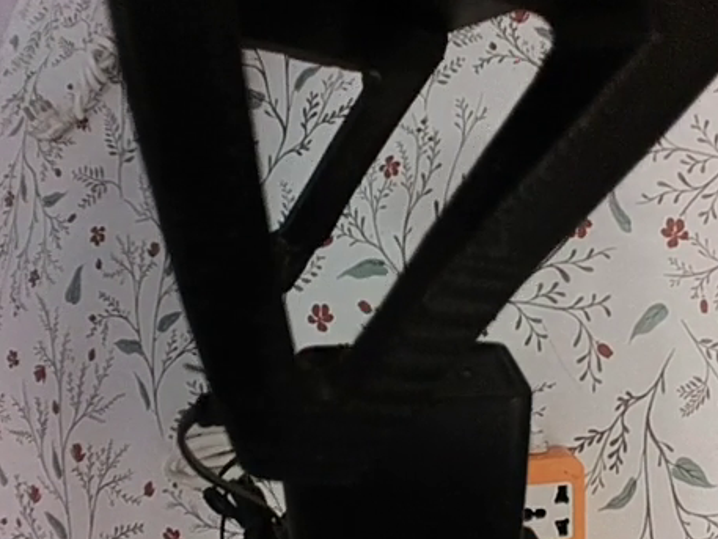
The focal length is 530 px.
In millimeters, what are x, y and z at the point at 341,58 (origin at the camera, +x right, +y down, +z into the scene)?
(-5, -50, 122)

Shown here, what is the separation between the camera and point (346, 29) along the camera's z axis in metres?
0.121

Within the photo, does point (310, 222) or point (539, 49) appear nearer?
point (310, 222)

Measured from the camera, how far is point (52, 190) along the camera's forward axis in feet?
1.360

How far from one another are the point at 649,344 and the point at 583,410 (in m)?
0.056

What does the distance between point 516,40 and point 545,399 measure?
9.30 inches

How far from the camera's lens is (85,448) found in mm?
369

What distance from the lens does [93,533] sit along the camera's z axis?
1.172ft

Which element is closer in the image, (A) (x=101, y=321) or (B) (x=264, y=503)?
(B) (x=264, y=503)

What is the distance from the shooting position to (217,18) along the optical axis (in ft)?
0.132

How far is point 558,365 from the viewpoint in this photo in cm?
29.5

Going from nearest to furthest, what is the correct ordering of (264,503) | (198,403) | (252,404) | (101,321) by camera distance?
(252,404) < (264,503) < (198,403) < (101,321)

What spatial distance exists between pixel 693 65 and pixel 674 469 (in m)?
0.306

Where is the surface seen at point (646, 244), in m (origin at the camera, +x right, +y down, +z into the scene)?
(0.173, -0.016, 0.291)

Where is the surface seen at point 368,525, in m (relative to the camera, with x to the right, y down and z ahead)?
(0.001, 0.036, 0.069)

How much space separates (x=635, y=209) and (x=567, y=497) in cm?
17.5

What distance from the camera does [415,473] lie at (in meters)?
0.068

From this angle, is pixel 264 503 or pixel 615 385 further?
pixel 264 503

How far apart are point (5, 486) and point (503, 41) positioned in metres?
0.547

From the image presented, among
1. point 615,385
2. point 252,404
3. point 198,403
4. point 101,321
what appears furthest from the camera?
point 101,321

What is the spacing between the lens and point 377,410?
6.7 cm

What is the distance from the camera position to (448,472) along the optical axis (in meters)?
0.068

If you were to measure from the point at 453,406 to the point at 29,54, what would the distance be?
584mm
